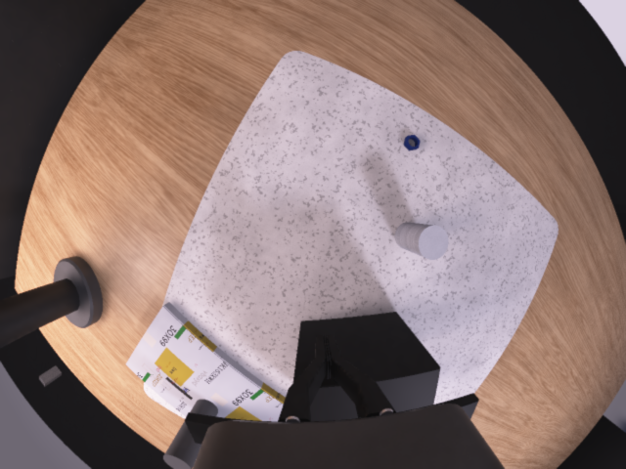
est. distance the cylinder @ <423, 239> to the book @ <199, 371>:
242 mm
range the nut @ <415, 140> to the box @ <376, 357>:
180 mm
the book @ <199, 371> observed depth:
217 mm
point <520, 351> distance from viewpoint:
228 mm
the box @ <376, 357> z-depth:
150 mm
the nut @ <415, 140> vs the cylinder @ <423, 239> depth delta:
42 mm
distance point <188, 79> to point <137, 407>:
421 mm
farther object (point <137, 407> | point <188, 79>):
point <137, 407>
